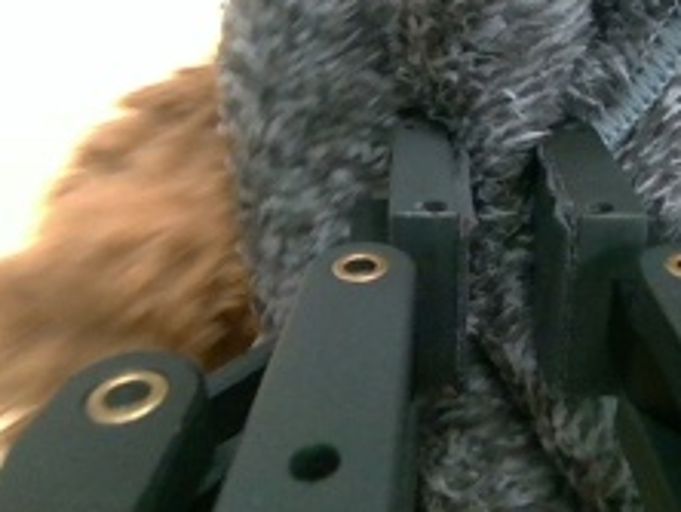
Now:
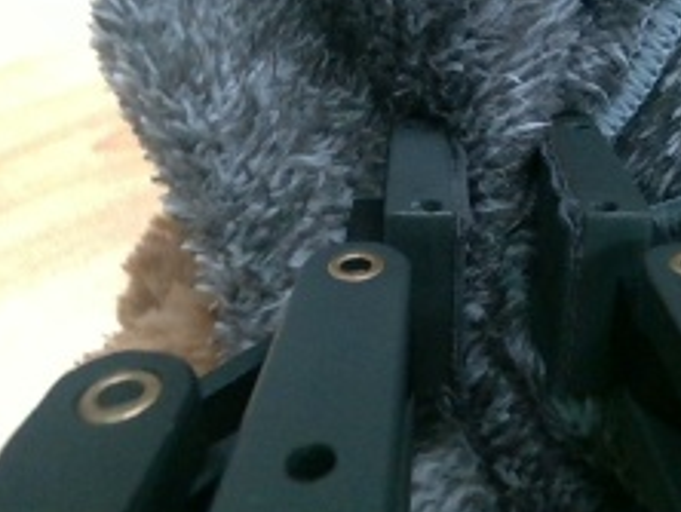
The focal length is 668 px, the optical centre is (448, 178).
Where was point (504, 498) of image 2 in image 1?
hidden
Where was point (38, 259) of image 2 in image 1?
out of view
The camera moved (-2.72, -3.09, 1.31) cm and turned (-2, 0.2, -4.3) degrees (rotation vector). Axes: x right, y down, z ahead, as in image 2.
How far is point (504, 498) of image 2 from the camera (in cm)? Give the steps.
In image 1: hidden, so can't triangulate
Depth by eye ≈ 9.7 cm
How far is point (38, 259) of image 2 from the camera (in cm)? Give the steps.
In image 1: out of view, so can't triangulate
Depth by eye ≈ 20.2 cm
